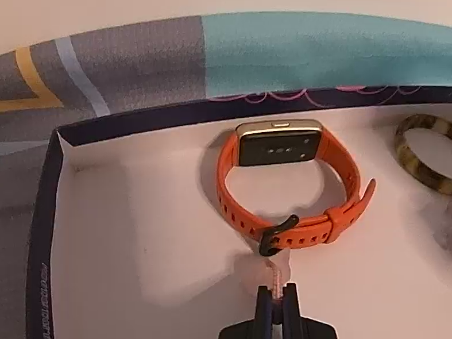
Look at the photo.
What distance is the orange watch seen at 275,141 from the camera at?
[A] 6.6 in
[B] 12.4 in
A

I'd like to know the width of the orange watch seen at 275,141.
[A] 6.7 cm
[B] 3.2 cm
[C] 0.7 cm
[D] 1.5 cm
A

